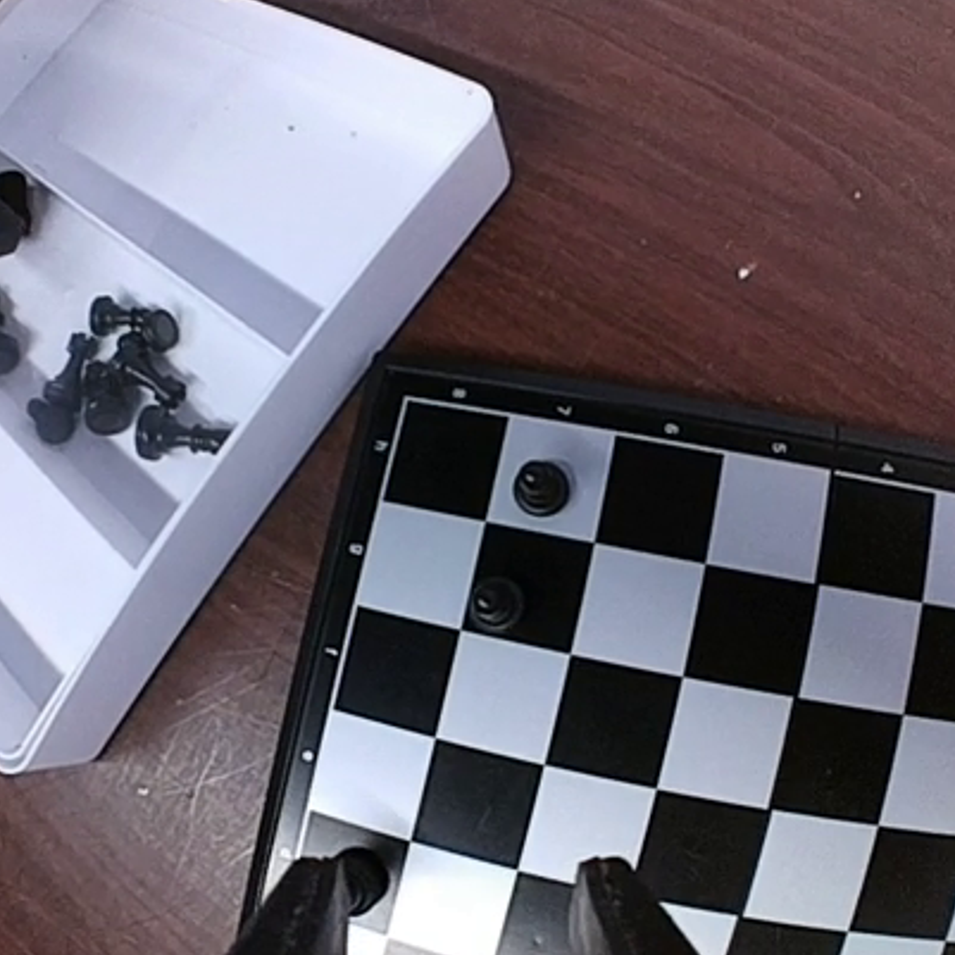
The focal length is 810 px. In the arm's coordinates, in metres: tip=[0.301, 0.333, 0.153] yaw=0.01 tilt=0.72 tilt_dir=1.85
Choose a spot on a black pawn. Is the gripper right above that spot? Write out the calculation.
Black pawn: at (541, 487)
Spot straight below the gripper: (563, 785)
Error right in the picture ≈ -0.002 m
Error up in the picture ≈ 0.083 m
Picture right, in the arm's axes = (cos(yaw), sin(yaw)) = (cos(0.01), sin(0.01)) = (1.000, 0.010)
Picture up, in the arm's axes = (-sin(yaw), cos(yaw)) = (-0.010, 1.000)
Move = error right * picture right + error up * picture up = -0.002 * (1.000, 0.010) + 0.083 * (-0.010, 1.000) = (-0.003, 0.083) m
Goal = tip + move = (0.301, 0.333) + (-0.003, 0.083) = (0.298, 0.416) m
Distance to move = sqrt((-0.003)^2 + 0.083^2) = 0.083 m
Lined up (within 0.02 m)? 0.083 >= 0.02, so no
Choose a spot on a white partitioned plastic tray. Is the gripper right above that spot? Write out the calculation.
White partitioned plastic tray: at (251, 170)
Spot straight below the gripper: (563, 785)
Error right in the picture ≈ -0.108 m
Error up in the picture ≈ 0.221 m
Picture right, in the arm's axes = (cos(yaw), sin(yaw)) = (cos(0.01), sin(0.01)) = (1.000, 0.010)
Picture up, in the arm's axes = (-sin(yaw), cos(yaw)) = (-0.010, 1.000)
Move = error right * picture right + error up * picture up = -0.108 * (1.000, 0.010) + 0.221 * (-0.010, 1.000) = (-0.110, 0.220) m
Goal = tip + move = (0.301, 0.333) + (-0.110, 0.220) = (0.191, 0.553) m
Distance to move = sqrt((-0.110)^2 + 0.220^2) = 0.246 m
Lined up (within 0.02 m)? 0.246 >= 0.02, so no
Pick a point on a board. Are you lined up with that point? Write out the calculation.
Board: at (763, 687)
Spot straight below the gripper: (563, 785)
Error right in the picture ≈ 0.055 m
Error up in the picture ≈ 0.024 m
Picture right, in the arm's axes = (cos(yaw), sin(yaw)) = (cos(0.01), sin(0.01)) = (1.000, 0.010)
Picture up, in the arm's axes = (-sin(yaw), cos(yaw)) = (-0.010, 1.000)
Move = error right * picture right + error up * picture up = 0.055 * (1.000, 0.010) + 0.024 * (-0.010, 1.000) = (0.055, 0.025) m
Goal = tip + move = (0.301, 0.333) + (0.055, 0.025) = (0.356, 0.358) m
Distance to move = sqrt(0.055^2 + 0.025^2) = 0.060 m
Lined up (within 0.02 m)? 0.060 >= 0.02, so no
